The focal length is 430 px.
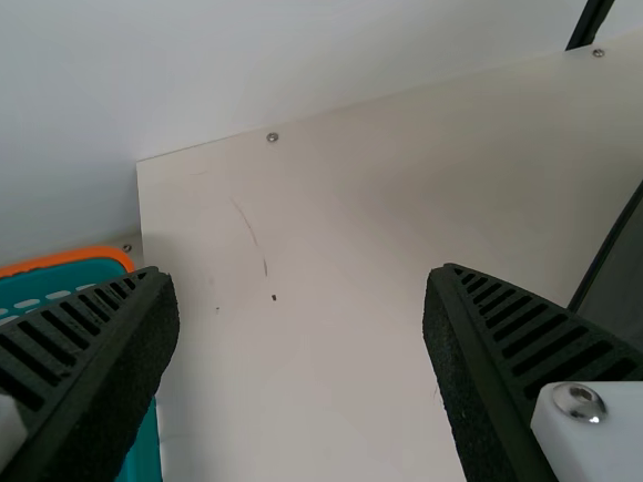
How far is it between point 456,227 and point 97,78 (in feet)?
1.275

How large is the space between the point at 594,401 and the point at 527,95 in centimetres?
54.0

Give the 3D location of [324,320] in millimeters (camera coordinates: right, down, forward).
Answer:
(3, 77, 417)

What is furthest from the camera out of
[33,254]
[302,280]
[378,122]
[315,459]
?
[33,254]

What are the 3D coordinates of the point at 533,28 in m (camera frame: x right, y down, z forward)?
(0.253, -0.254, 0.503)

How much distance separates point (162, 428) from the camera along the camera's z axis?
0.387 meters

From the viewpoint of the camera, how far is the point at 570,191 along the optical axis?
455 millimetres

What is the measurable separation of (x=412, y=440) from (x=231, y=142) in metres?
0.380

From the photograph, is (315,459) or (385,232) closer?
(315,459)

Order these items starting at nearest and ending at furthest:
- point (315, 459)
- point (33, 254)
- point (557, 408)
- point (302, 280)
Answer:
point (557, 408) < point (315, 459) < point (302, 280) < point (33, 254)

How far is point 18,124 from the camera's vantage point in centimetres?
44.4

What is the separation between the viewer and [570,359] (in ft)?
0.257

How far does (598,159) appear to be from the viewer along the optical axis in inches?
18.51

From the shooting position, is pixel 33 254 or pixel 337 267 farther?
pixel 33 254

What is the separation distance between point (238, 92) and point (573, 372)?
1.524ft

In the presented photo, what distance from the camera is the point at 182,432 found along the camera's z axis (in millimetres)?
384

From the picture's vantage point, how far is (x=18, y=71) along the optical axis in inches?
15.74

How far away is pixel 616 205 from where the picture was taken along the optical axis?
44.3 centimetres

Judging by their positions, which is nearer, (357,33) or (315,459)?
(315,459)

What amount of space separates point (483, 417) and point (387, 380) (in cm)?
32.8

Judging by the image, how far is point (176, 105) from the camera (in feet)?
1.552

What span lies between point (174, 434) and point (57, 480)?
358mm

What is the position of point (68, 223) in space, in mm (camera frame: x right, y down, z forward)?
(-341, -24, 585)
